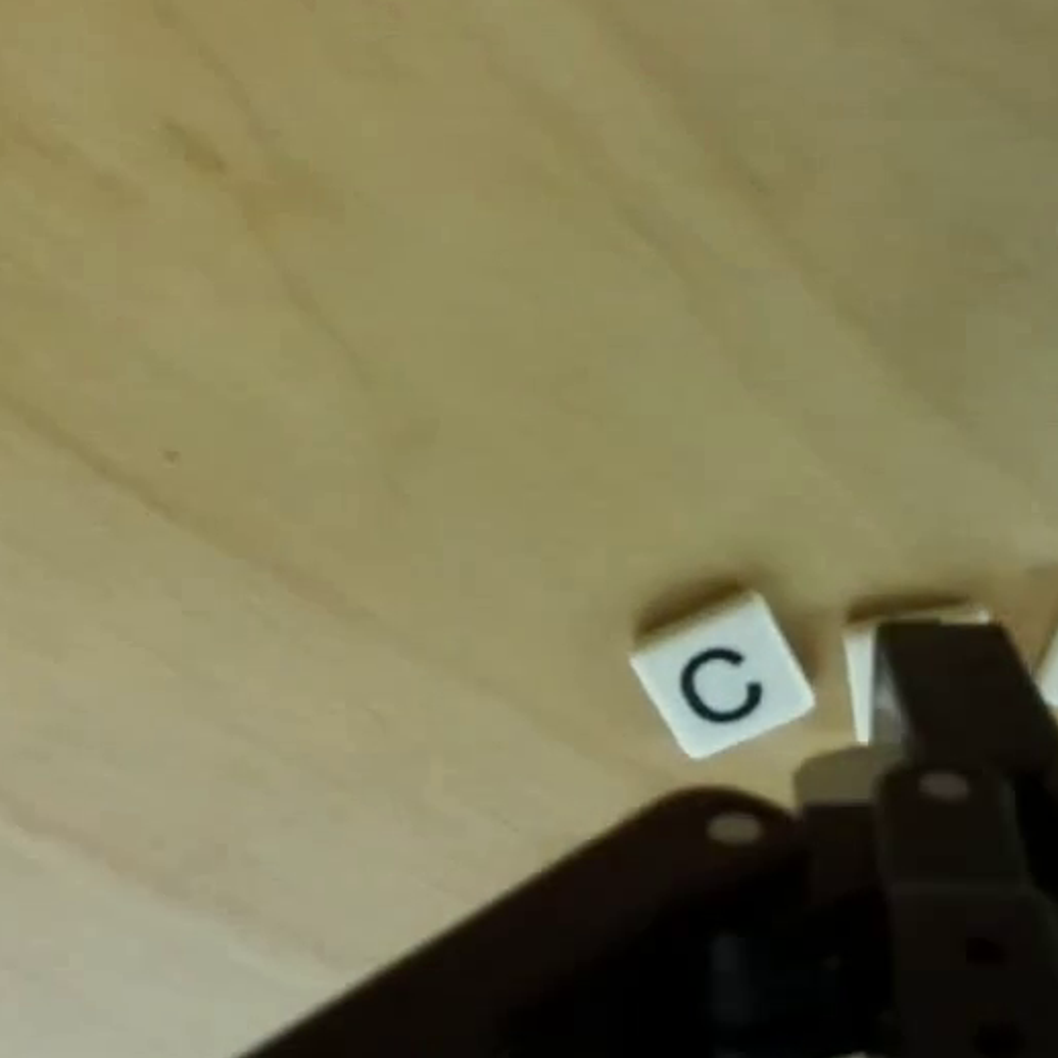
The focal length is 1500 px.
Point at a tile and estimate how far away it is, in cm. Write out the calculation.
Pixel: (722, 675)
Opposite edges: (658, 709), (786, 645)
Apparent span = √((786 − 658)² + (709 − 645)²) = 143 px
Physical span ≈ 1.9 cm
Distance = focal length × physical span ÷ apparent span = 1500 × 1.9 ÷ 143 = 19.9 cm
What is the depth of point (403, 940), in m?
0.216
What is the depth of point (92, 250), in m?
0.170
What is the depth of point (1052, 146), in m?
0.167
